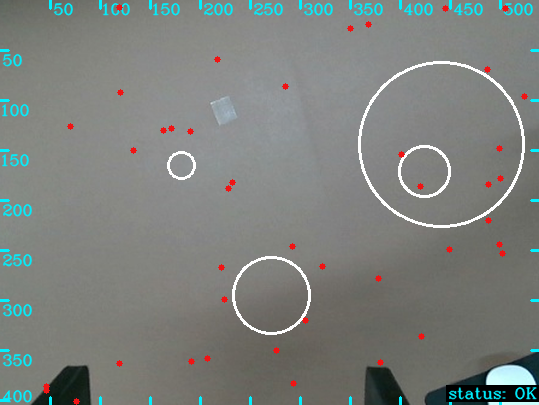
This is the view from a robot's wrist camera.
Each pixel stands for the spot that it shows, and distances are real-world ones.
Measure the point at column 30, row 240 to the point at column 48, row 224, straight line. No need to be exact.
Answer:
3cm
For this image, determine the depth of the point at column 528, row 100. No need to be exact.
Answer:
55cm
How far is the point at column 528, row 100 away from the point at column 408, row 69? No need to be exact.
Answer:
14cm
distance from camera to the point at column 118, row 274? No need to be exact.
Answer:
57cm
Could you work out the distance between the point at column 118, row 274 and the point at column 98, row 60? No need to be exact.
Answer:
26cm
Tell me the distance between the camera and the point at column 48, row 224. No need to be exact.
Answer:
57cm
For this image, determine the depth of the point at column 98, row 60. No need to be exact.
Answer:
56cm
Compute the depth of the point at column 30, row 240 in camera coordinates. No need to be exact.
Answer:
57cm
